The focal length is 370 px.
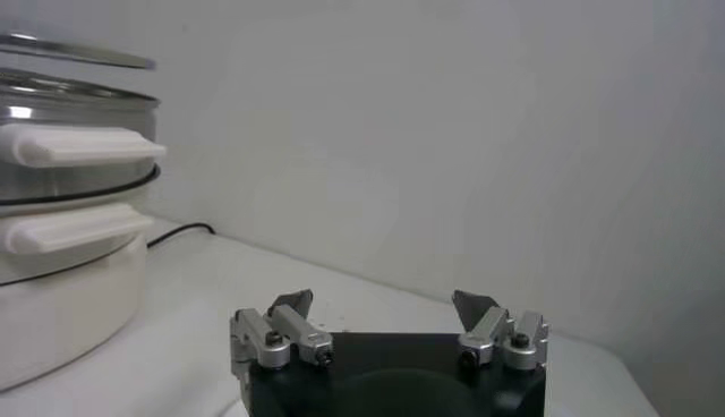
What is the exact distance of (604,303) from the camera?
1.566ft

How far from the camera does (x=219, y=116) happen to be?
1.954 feet

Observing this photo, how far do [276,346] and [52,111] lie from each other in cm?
22.6

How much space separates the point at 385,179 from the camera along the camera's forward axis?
53.2 centimetres

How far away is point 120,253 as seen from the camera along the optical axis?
32.9 cm

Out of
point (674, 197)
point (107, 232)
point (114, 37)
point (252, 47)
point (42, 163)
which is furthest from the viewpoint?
point (114, 37)

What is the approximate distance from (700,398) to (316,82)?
0.655 meters

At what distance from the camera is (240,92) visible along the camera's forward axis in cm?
57.8

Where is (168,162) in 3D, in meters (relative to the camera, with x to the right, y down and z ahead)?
(-0.345, -0.083, 0.641)

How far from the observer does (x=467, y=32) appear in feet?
1.521

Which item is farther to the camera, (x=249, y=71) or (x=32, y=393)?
(x=249, y=71)

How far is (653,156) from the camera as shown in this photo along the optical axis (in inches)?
16.90

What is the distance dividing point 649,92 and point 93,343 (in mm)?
619

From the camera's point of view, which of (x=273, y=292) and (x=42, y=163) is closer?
(x=42, y=163)

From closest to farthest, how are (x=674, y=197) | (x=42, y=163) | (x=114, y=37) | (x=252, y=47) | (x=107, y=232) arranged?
(x=42, y=163), (x=107, y=232), (x=674, y=197), (x=252, y=47), (x=114, y=37)

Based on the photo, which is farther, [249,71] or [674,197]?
[249,71]

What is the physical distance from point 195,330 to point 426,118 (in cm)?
37.7

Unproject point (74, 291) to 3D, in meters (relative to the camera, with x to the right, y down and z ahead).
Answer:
(-0.227, 0.063, 0.286)

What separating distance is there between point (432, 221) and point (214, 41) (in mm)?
435

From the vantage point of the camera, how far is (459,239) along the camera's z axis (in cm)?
51.8

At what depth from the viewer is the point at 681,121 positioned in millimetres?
415

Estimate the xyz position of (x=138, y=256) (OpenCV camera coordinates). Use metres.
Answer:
(-0.226, 0.046, 0.365)

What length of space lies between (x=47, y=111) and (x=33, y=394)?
8.30 inches
